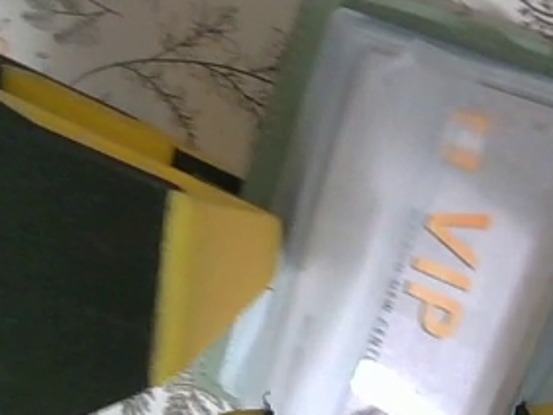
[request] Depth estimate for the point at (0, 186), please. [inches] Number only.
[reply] 4.8
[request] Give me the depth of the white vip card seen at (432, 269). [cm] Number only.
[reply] 15.2
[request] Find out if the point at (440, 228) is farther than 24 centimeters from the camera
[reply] No.
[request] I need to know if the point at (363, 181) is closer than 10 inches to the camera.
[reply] Yes.
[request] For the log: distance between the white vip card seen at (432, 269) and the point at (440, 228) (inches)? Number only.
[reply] 0.3
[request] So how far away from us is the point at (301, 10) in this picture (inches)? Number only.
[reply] 7.1
